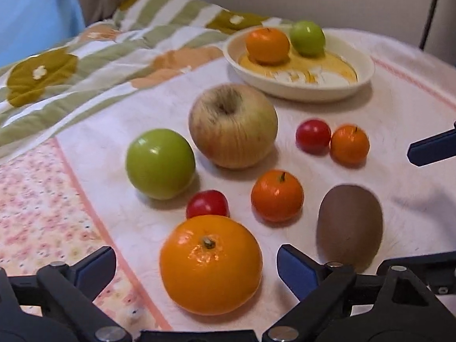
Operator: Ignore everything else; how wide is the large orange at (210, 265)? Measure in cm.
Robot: roughly 6.1 centimeters
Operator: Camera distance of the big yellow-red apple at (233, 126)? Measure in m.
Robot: Looks like 0.213 meters.
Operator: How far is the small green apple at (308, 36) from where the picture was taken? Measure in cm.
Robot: 35.3 centimeters or so.
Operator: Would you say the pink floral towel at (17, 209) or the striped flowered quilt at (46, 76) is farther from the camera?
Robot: The more distant is the striped flowered quilt.
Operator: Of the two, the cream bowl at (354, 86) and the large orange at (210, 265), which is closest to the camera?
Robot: It looks like the large orange is nearer.
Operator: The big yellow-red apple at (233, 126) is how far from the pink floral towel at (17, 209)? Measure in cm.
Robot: It's about 22.1 centimeters.
